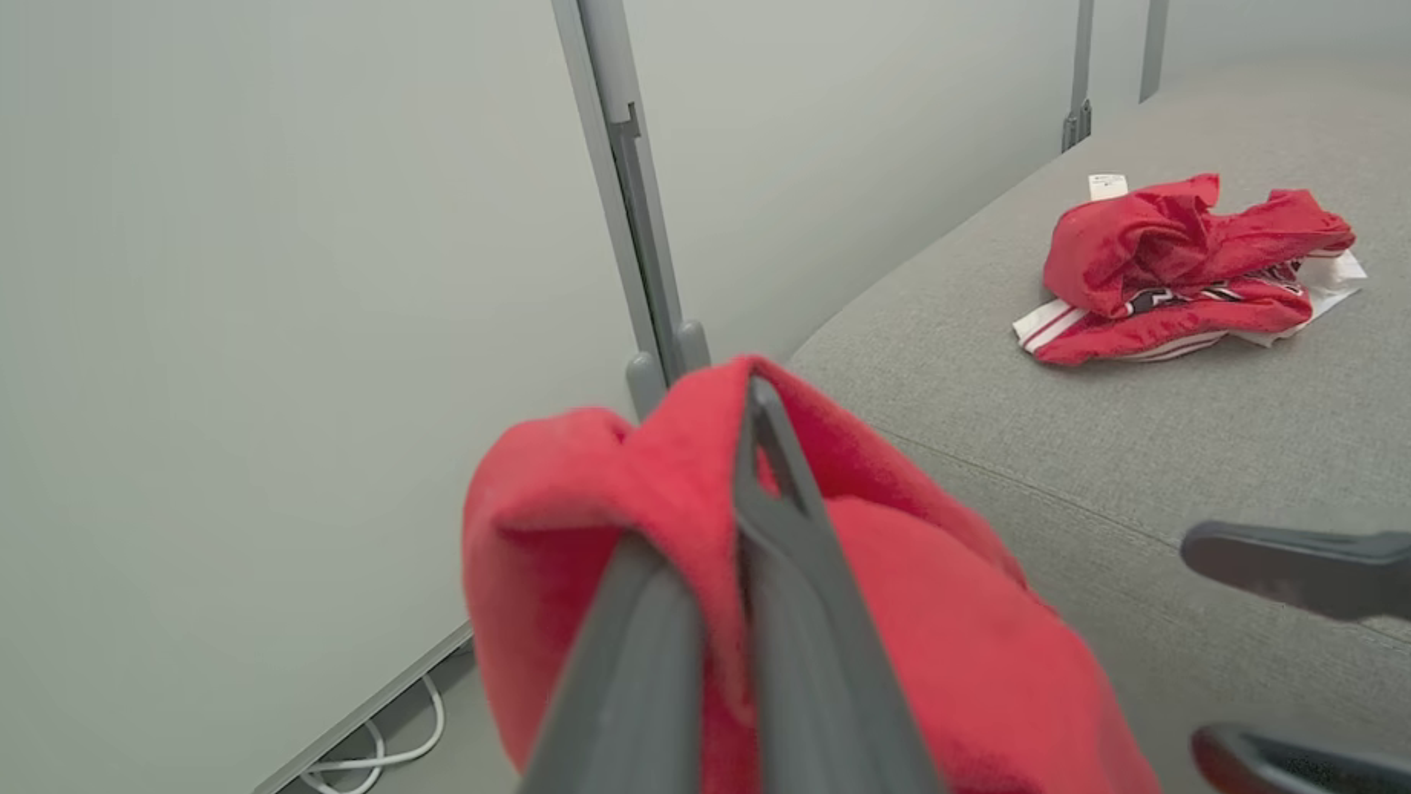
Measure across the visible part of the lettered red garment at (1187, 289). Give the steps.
Physical size ~ 10.3 cm
Edges: (1165, 184), (1200, 347)
Size in the image = sqrt((1200 - 1165)**2 + (347 - 184)**2) = 167 px
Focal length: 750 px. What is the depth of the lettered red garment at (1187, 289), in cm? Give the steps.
Distance = focal length * physical size / size in the image = 750 * 10.3 / 167 = 46.3 cm
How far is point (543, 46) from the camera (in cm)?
65.2
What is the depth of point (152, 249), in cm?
48.2
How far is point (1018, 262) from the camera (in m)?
0.613
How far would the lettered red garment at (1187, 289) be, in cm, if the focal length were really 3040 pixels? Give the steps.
Distance = focal length * physical size / size in the image = 3040 * 10.3 / 167 = 187.5 cm
